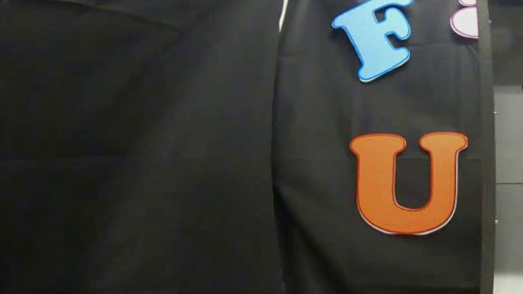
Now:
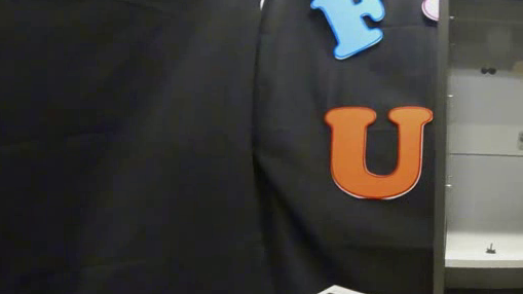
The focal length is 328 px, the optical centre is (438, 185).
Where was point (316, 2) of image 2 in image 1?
[338, 21]
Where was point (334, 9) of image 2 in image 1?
[357, 28]
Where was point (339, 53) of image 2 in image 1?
[364, 75]
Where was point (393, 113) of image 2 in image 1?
[424, 140]
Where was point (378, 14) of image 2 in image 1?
[404, 32]
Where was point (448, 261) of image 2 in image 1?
out of view
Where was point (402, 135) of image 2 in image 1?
[434, 164]
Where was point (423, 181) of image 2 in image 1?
[459, 214]
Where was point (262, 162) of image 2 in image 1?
[283, 193]
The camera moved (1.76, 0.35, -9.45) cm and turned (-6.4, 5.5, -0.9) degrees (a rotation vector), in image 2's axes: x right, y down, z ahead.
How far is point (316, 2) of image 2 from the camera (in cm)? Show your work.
In image 1: (338, 21)
Lens distortion: too large to triangulate
Estimated depth ≈ 88.8 cm
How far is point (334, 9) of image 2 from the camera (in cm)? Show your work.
In image 1: (357, 28)
Lens distortion: too large to triangulate
Estimated depth ≈ 89.3 cm
